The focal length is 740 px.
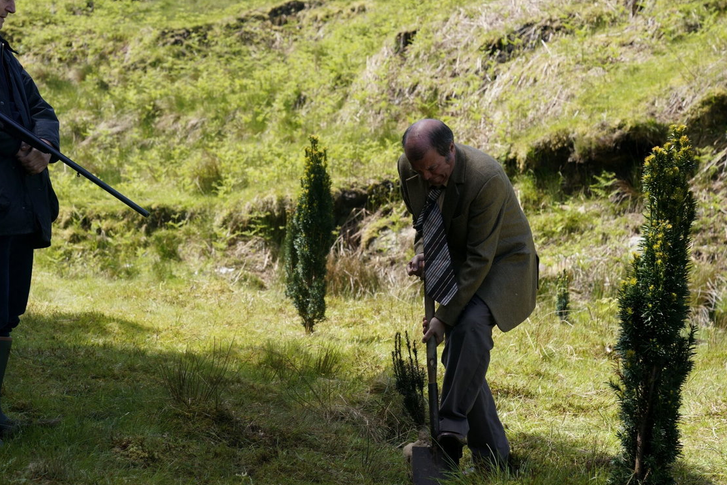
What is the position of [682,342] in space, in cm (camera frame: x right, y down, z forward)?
(130, 41, 314)

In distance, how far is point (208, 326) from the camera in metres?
7.07

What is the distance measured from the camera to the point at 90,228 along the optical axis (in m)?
10.6

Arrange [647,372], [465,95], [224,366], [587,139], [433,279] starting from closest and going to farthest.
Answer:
[647,372] → [433,279] → [224,366] → [587,139] → [465,95]

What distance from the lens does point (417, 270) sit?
416 centimetres

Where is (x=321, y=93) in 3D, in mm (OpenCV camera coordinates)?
(-739, -2625, 12889)

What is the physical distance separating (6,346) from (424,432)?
94.0 inches

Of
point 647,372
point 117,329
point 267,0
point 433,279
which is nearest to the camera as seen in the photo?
point 647,372

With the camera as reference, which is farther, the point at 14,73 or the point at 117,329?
the point at 117,329

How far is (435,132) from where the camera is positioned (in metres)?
3.68

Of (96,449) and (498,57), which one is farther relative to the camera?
(498,57)

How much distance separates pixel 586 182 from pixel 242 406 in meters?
5.71

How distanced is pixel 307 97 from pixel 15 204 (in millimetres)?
9837

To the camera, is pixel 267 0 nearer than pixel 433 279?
No

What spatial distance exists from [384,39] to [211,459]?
10.7m

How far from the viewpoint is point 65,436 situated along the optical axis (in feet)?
12.7

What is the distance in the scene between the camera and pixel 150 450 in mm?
3810

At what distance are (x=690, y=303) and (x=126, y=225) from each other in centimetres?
740

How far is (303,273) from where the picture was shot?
7370 millimetres

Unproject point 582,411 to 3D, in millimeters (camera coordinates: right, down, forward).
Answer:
(1545, 1193, 5411)

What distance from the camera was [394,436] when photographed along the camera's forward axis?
4.69m

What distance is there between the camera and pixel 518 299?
151 inches

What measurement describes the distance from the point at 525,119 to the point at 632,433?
23.1ft
